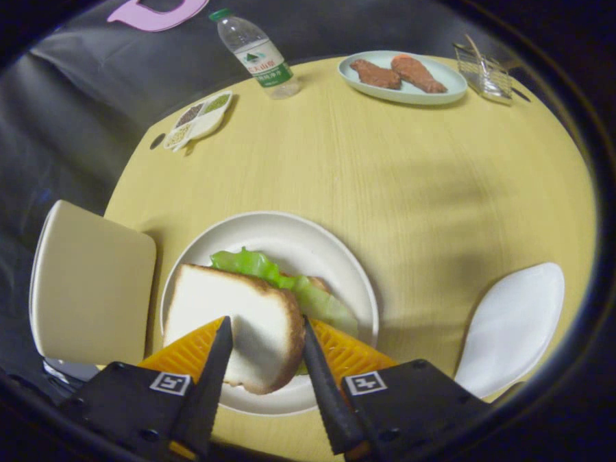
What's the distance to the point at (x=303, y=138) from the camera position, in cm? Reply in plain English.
The point at (x=303, y=138) has a depth from the camera of 26.7 cm.

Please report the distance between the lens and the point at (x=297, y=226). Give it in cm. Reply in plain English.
In this image, the depth of the point at (x=297, y=226) is roughly 18.6 cm.

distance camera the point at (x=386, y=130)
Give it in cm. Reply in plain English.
Looking through the camera, the point at (x=386, y=130) is about 23.5 cm away.

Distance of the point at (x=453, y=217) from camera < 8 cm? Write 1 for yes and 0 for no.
0

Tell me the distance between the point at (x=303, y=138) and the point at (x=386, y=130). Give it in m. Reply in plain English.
As the crow flies, the point at (x=303, y=138) to the point at (x=386, y=130) is 0.107 m.

